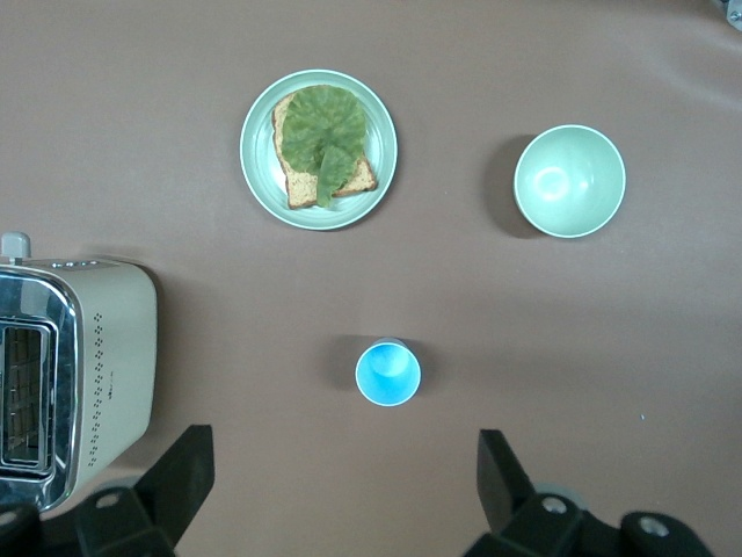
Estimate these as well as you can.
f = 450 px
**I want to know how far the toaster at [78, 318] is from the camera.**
Approximately 43.7 centimetres.

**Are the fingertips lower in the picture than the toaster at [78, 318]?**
Yes.

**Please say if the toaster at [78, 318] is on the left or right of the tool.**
Left.

